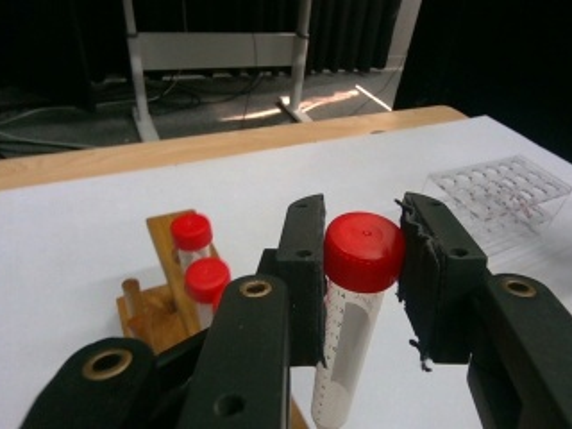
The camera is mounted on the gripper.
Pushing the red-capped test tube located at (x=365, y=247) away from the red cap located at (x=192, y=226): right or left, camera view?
right
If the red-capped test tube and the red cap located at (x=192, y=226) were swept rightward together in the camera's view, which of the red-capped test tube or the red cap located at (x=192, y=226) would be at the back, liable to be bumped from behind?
the red cap
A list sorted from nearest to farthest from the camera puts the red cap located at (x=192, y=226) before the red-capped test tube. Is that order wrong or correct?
wrong
